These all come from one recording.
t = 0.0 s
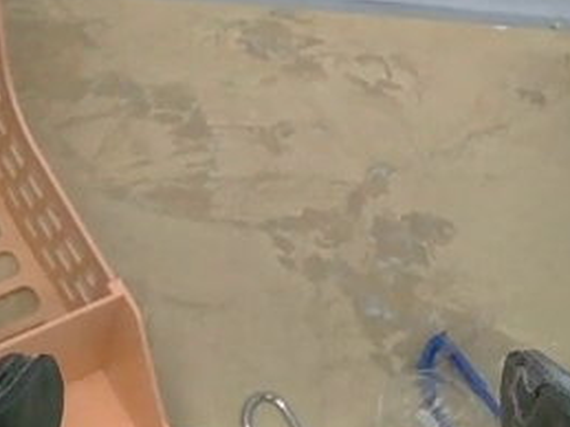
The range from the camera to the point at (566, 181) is 0.671 meters.
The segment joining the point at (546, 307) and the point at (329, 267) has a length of 0.149 meters.
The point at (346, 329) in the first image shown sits 0.558 meters from the camera.
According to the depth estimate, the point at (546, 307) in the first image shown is 0.607 meters from the camera.
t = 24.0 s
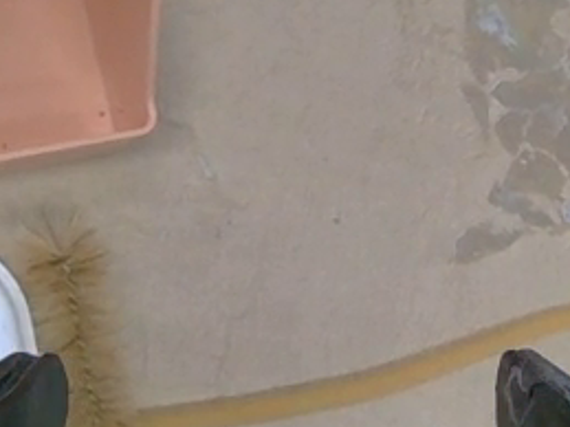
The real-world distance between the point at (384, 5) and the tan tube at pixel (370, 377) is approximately 0.141 meters.
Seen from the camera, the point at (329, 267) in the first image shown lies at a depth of 0.577 meters.
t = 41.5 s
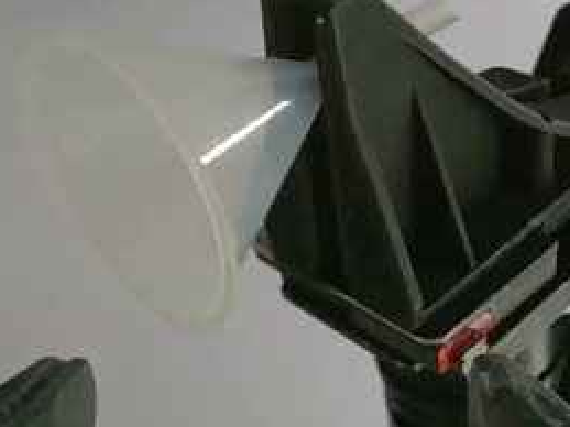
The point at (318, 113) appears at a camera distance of 0.208 meters.
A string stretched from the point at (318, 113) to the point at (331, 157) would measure 0.010 meters.
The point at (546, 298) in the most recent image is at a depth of 0.245 meters.
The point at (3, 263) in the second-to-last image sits 0.300 meters from the camera.
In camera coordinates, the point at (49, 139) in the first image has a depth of 0.569 meters.
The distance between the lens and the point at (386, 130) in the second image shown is 0.359 meters.
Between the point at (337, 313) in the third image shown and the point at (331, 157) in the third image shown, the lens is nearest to the point at (331, 157) in the third image shown.
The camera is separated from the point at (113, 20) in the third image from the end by 0.631 meters.
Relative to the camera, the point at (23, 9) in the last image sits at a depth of 0.589 meters.
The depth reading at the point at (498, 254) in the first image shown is 0.619 meters.
